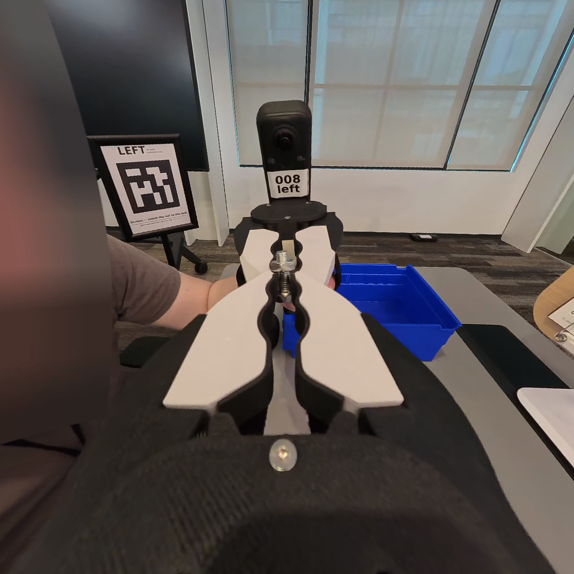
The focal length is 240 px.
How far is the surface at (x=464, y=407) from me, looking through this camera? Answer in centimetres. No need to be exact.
Its depth is about 38 centimetres.
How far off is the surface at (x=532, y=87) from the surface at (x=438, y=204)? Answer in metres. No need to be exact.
The distance is about 1.19 metres.
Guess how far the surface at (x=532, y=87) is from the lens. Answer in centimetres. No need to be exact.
Depth: 227 centimetres.
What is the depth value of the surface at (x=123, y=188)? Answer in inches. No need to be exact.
It's 29 inches away.
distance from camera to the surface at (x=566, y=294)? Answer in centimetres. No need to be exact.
Roughly 34 centimetres.
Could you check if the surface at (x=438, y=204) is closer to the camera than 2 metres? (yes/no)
No.
